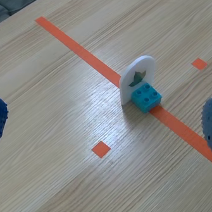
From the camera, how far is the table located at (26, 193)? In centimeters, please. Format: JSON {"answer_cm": 33.5}
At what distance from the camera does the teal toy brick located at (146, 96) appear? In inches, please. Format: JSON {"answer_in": 14.7}
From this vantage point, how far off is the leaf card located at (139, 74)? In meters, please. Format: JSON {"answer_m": 0.352}
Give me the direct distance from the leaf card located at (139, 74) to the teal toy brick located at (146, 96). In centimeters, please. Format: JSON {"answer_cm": 3.9}
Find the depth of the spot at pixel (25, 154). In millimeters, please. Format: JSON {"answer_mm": 367}
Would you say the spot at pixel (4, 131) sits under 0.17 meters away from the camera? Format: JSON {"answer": false}
